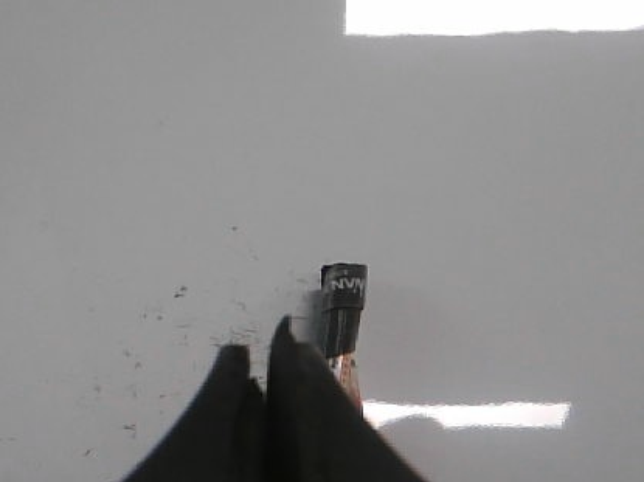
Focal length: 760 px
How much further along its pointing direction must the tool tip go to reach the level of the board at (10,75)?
12.1 in or so.
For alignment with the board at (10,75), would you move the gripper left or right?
Should be left.
